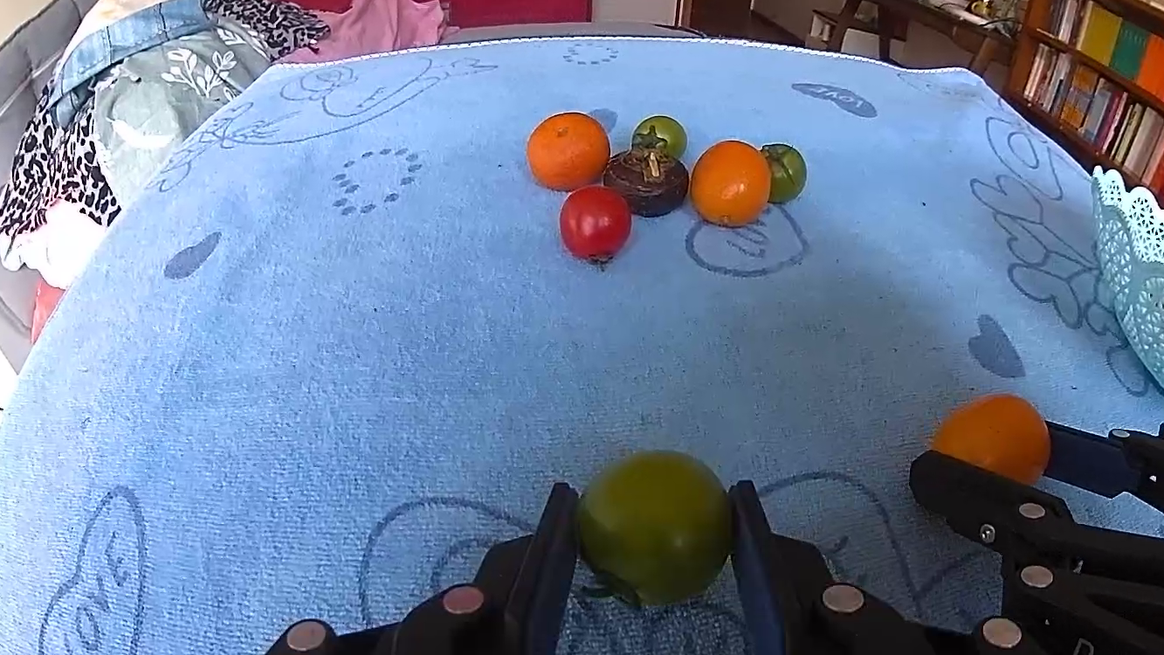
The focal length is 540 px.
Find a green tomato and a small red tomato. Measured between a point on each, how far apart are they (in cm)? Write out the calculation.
Green tomato: pixel (656, 518), depth: about 10.5 cm
Small red tomato: pixel (597, 218), depth: about 20.2 cm
Gap across the image: about 8.9 cm
Depth gap = 20.2 - 10.5 = 9.7 cm
Total distance = sqrt(gap across the image^2 + depth gap^2) = sqrt(8.9^2 + 9.7^2) = 13.2 cm
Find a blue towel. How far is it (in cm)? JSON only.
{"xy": [331, 368], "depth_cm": 16.2}
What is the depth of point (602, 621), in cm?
12.5
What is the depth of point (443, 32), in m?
1.75
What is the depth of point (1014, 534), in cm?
10.1
